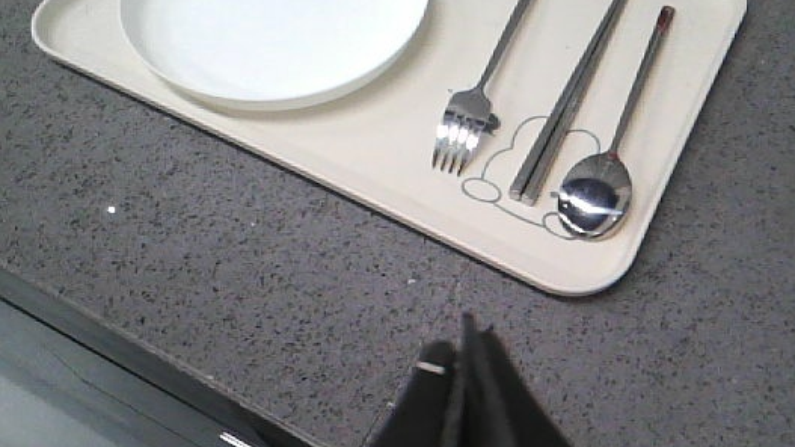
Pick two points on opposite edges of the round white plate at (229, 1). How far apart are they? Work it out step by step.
Real size ≈ 18.1 cm
Opposite edges: (121, 1), (426, 1)
Size in pixels = 426 - 121 = 305 px
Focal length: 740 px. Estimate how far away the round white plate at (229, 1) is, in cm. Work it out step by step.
Distance from the camera = focal length · real size / size in pixels = 740 · 18.1 / 305 = 43.9 cm
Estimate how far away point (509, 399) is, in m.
0.09
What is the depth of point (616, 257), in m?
0.37
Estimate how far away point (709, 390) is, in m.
0.34
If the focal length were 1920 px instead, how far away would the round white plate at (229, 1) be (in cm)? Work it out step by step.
Distance from the camera = focal length · real size / size in pixels = 1920 · 18.1 / 305 = 113.9 cm
